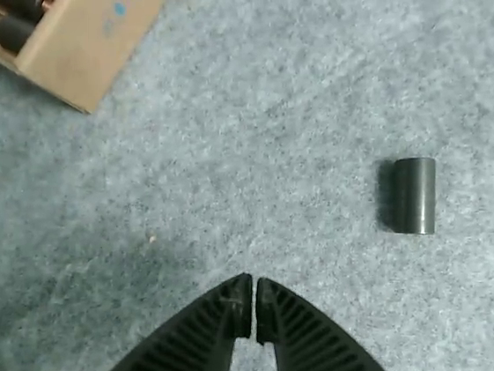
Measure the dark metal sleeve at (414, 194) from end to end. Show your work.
Actual size ≈ 3.3 cm
Endpoints: (414, 158), (414, 233)
Size in pixels = 233 − 158 = 75 px
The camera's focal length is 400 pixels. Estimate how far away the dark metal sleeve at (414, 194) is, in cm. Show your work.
Distance from the camera = focal length × actual size / size in pixels = 400 × 3.3 / 75 = 17.6 cm
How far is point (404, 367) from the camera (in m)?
0.187
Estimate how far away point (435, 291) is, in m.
0.188
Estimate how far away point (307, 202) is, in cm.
19.2
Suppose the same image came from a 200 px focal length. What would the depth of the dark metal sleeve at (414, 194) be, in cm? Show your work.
Distance from the camera = focal length × actual size / size in pixels = 200 × 3.3 / 75 = 8.8 cm
